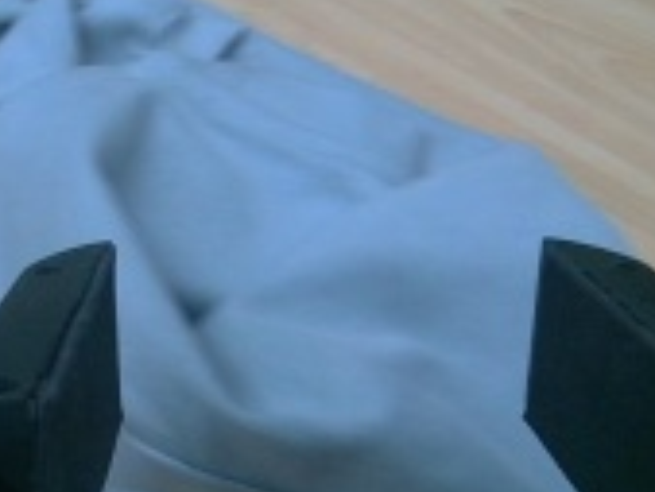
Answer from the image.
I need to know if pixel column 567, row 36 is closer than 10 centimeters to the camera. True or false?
False
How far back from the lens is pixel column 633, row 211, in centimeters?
~25.8 centimeters
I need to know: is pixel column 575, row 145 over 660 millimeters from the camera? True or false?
False
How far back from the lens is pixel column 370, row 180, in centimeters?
~23.6 centimeters
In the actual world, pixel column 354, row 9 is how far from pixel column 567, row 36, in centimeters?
~7.5 centimeters
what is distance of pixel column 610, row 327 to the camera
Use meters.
~0.085 meters
